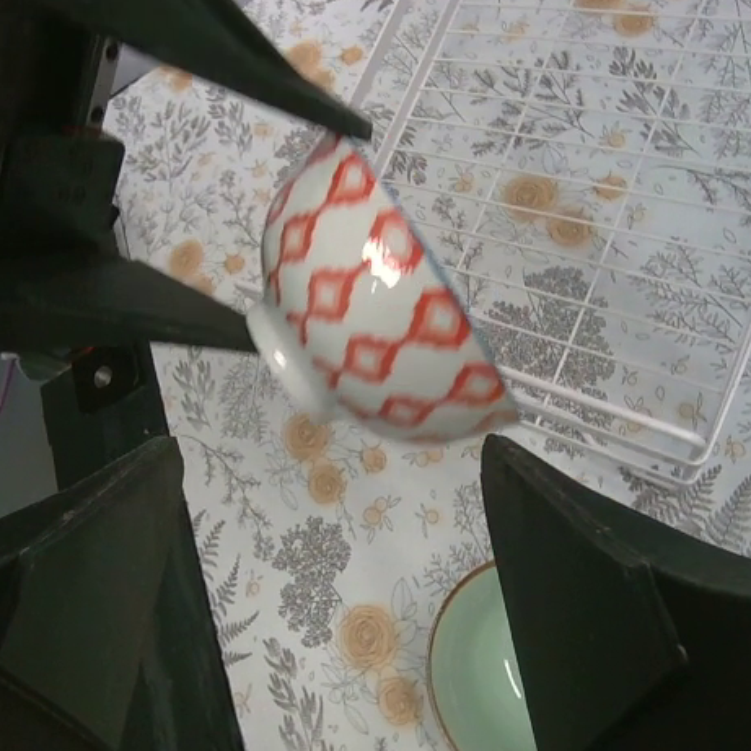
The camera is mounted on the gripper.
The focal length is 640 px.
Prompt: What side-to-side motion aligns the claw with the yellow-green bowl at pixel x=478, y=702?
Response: Measured left/right from the fingertips, the yellow-green bowl at pixel x=478, y=702 sits 3.1 inches right.

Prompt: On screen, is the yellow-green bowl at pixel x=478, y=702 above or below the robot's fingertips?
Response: The yellow-green bowl at pixel x=478, y=702 appears below the robot's fingertips in the camera image.

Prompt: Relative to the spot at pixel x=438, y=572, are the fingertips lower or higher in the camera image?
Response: The fingertips are higher in the camera image.

